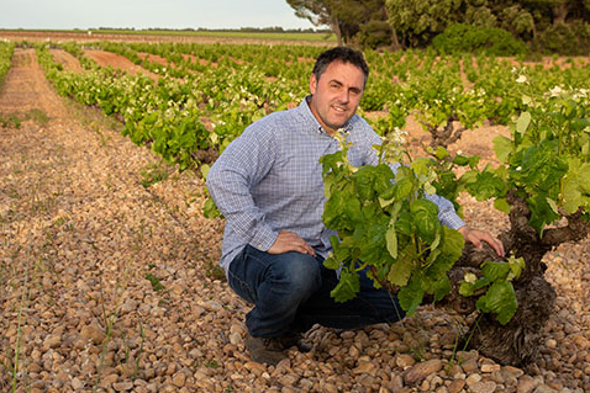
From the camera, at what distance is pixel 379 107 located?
56.6 feet

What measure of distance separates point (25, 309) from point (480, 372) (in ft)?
10.6

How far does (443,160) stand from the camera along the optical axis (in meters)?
4.90

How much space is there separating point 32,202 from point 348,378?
5.38m

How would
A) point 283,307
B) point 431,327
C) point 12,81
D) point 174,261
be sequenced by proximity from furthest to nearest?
point 12,81 → point 174,261 → point 431,327 → point 283,307

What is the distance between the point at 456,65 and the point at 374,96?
19.9 meters

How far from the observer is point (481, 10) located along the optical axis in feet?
151

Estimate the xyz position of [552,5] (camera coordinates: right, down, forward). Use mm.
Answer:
(16708, -12438, 45207)

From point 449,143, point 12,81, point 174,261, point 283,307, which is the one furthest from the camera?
point 12,81

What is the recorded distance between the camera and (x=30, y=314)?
5.00 metres

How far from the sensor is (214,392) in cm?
407

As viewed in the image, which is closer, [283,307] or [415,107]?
[283,307]

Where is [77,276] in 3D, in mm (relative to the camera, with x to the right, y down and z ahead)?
(-1843, 677, 5840)

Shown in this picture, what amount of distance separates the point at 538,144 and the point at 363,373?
174cm

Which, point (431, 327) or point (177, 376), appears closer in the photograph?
point (177, 376)

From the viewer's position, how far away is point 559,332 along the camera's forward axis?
4968 mm

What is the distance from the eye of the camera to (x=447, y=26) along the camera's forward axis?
159 ft

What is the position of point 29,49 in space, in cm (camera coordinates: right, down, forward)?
(-2541, -1403, 6554)

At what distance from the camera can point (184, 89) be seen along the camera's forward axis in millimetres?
14695

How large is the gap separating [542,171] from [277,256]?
150 cm

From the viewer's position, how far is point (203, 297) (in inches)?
216

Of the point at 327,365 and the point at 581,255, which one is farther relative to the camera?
the point at 581,255

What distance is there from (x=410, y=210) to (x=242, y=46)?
55.1m
